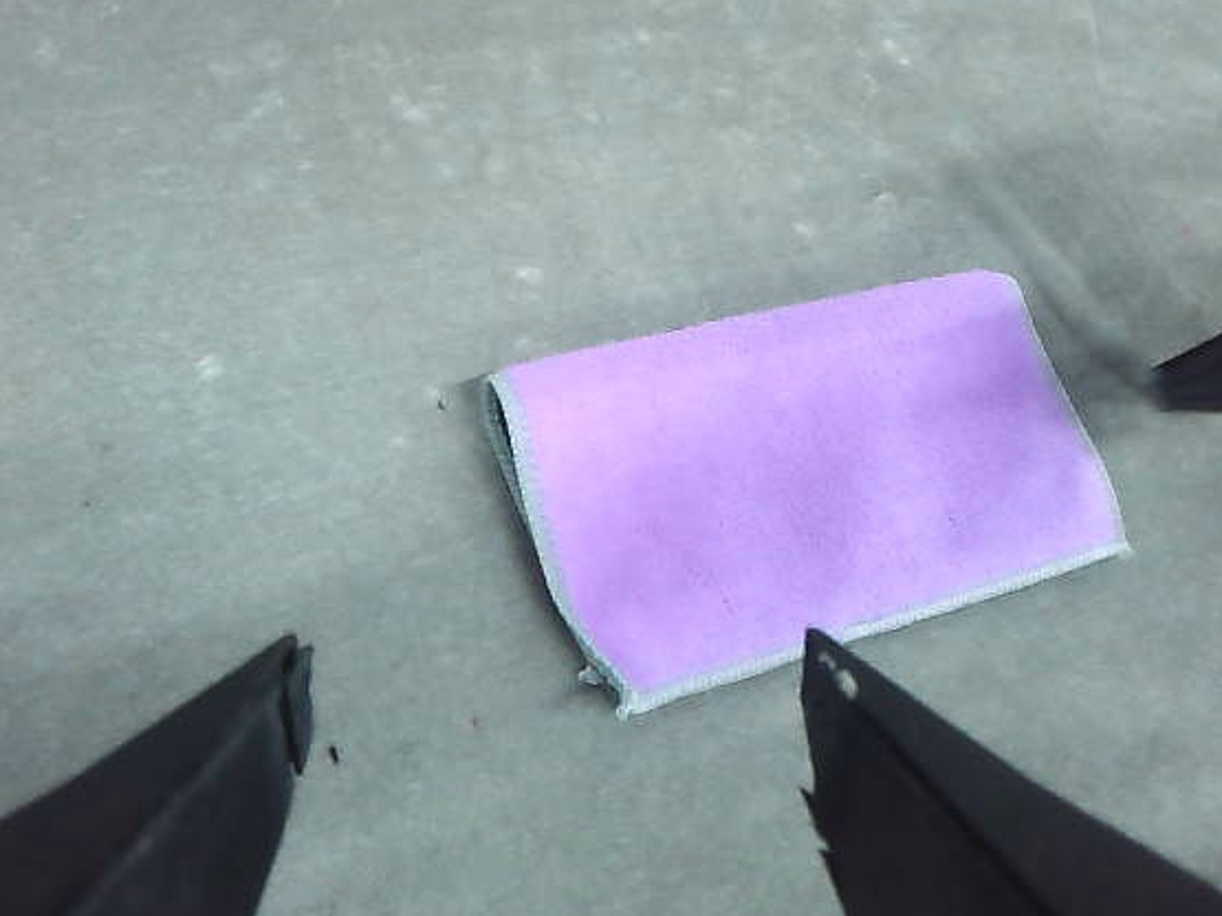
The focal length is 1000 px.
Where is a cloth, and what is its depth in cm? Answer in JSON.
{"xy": [866, 461], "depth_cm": 37.9}
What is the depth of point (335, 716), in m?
0.307
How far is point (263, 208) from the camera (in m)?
0.383
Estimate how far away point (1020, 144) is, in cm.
49.4
